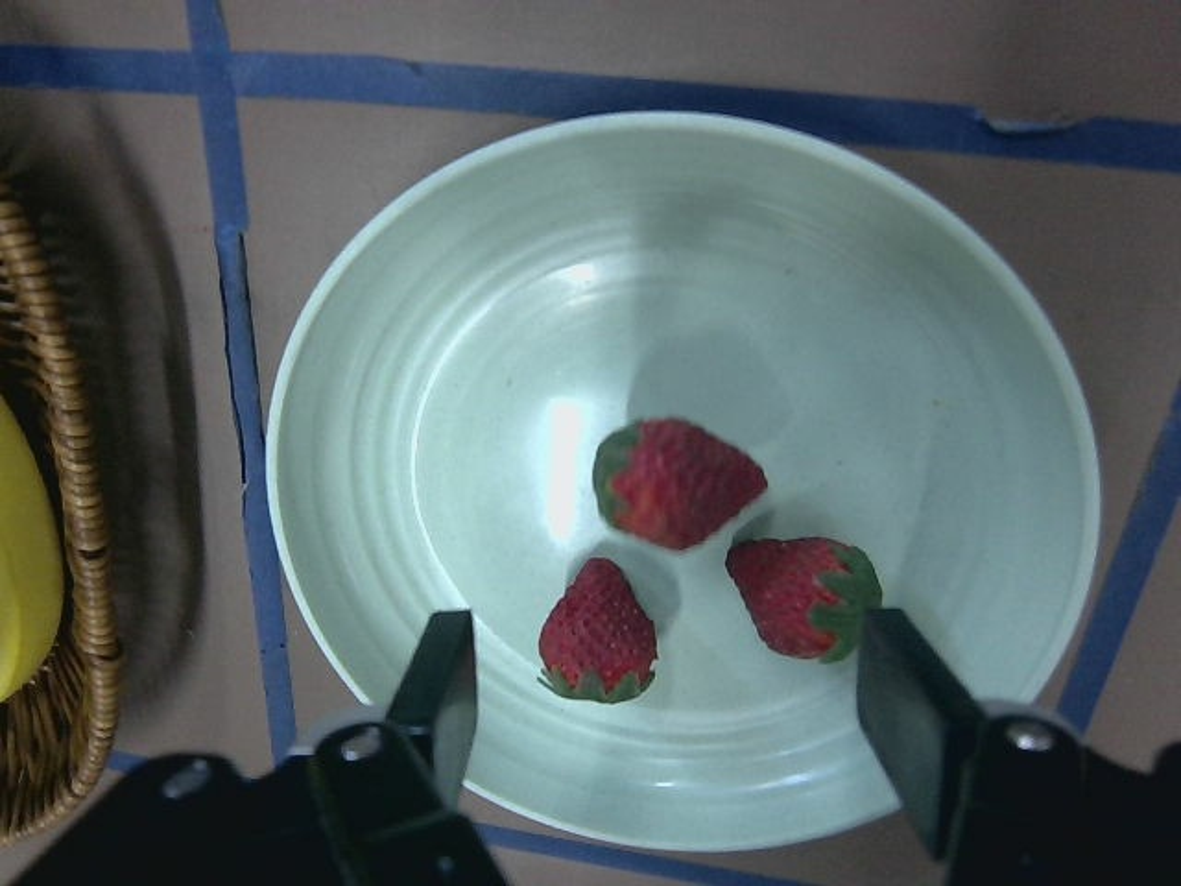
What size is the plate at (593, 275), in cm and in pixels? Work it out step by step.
Actual size ~ 19.2 cm
Edge pixels: (268, 481), (1097, 481)
Apparent size = 1097 - 268 = 829 px
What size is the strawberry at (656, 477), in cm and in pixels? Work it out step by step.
Actual size ~ 3.6 cm
Edge pixels: (598, 448), (733, 516)
Apparent size = sqrt((733 - 598)**2 + (516 - 448)**2) = 151 px
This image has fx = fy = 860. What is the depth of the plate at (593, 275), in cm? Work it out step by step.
Depth = focal length * actual size / apparent size = 860 * 19.2 / 829 = 19.9 cm
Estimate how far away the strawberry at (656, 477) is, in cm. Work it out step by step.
Depth = focal length * actual size / apparent size = 860 * 3.6 / 151 = 20.5 cm
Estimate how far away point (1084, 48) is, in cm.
17.4
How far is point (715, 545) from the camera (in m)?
0.228
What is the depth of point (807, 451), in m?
0.213
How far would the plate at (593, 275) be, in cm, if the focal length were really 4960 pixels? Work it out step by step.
Depth = focal length * actual size / apparent size = 4960 * 19.2 / 829 = 114.9 cm
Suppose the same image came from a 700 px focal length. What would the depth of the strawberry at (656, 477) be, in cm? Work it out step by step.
Depth = focal length * actual size / apparent size = 700 * 3.6 / 151 = 16.7 cm
